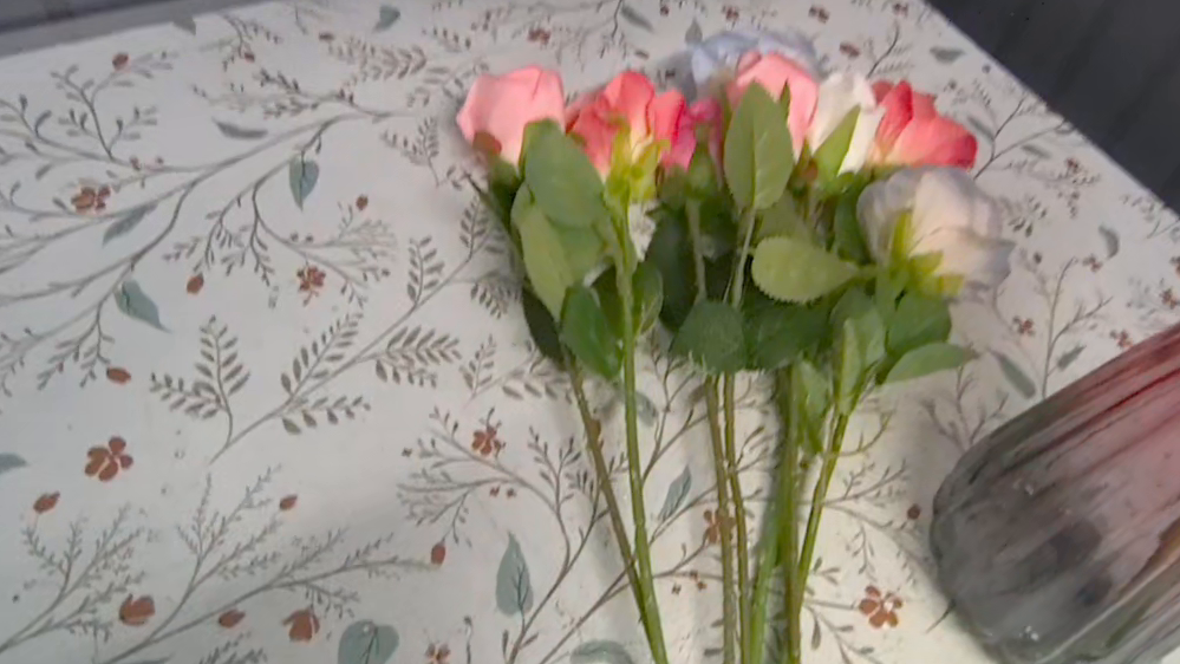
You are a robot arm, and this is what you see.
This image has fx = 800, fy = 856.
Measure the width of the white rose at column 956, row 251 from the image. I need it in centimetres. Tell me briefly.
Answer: Something like 6.9 cm.
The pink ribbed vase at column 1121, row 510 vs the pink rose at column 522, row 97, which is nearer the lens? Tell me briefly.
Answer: I'd say the pink ribbed vase.
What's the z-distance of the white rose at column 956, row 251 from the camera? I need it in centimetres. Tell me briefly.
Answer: Roughly 39.9 cm.
